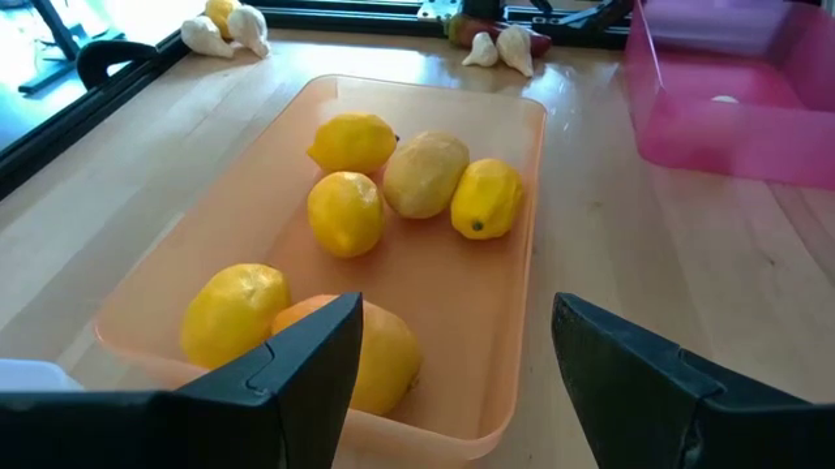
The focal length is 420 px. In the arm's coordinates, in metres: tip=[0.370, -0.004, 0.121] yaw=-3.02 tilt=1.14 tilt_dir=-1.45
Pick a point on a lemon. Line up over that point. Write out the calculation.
Lemon: at (343, 197)
Where the gripper would land: below the picture
Gap right in the picture ≈ -0.060 m
Gap up in the picture ≈ 0.144 m
Picture right, in the arm's axes = (cos(yaw), sin(yaw)) = (cos(-3.02), sin(-3.02)) = (-0.993, -0.121)
Picture up, in the arm's axes = (-sin(yaw), cos(yaw)) = (0.121, -0.993)
Move = gap right × picture right + gap up × picture up = -0.060 × (-0.993, -0.121) + 0.144 × (0.121, -0.993) = (0.077, -0.136) m
New position = tip + move = (0.370, -0.004) + (0.077, -0.136) = (0.447, -0.140) m
Length of the move = √(0.077² + (-0.136)²) = 0.156 m
Lined up already (within 0.02 m)? 0.156 ≥ 0.02, so no
